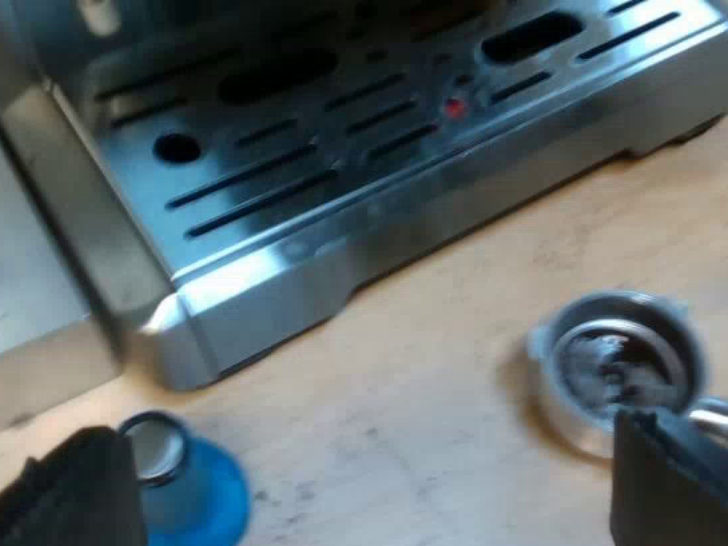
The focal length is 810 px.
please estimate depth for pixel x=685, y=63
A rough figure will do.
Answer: Close to 15 inches.
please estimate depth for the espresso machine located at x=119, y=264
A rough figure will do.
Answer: Close to 12 inches.
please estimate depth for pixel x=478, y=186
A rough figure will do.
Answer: Close to 13 inches.
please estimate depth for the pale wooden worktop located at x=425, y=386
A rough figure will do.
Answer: Close to 13 inches.
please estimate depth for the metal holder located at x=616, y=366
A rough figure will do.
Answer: Close to 13 inches.
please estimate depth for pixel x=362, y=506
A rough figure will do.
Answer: Close to 12 inches.
